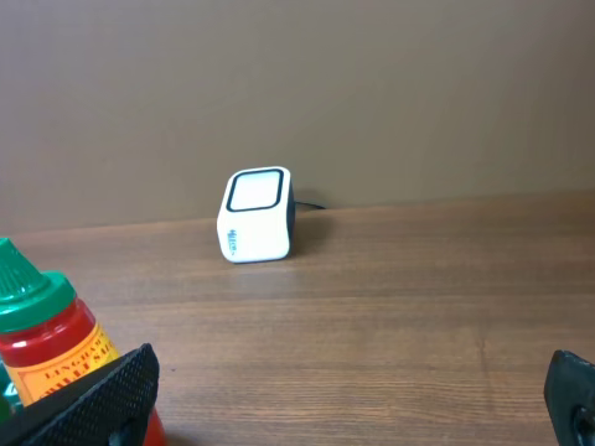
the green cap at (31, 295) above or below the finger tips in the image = above
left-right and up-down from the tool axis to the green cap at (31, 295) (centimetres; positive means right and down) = [-16.5, 4.8]
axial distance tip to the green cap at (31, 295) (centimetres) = 9.7
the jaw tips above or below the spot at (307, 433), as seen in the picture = above
